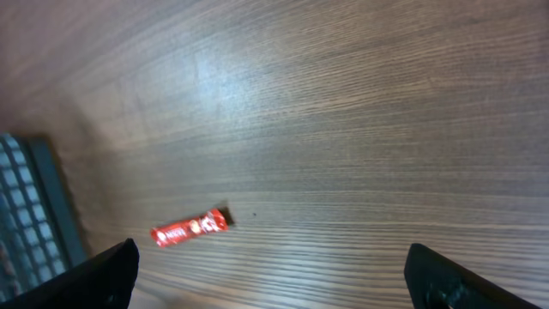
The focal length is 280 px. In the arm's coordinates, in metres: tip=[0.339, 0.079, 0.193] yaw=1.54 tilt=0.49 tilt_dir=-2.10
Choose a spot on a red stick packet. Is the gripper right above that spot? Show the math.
Red stick packet: pixel (212, 222)
Spot straight below the gripper: (360, 151)
Offset right in the picture ≈ -0.180 m
Offset up in the picture ≈ -0.111 m
Picture right, in the arm's axes = (cos(yaw), sin(yaw)) = (cos(1.54), sin(1.54)) = (0.031, 1.000)
Picture up, in the arm's axes = (-sin(yaw), cos(yaw)) = (-1.000, 0.031)
Move = offset right · picture right + offset up · picture up = -0.180 · (0.031, 1.000) + (-0.111) · (-1.000, 0.031) = (0.105, -0.183) m
Goal = tip + move = (0.339, 0.079) + (0.105, -0.183) = (0.444, -0.104) m
Length of the move = √(0.105² + (-0.183)²) = 0.211 m
Lined up (within 0.02 m)? 0.211 ≥ 0.02, so no
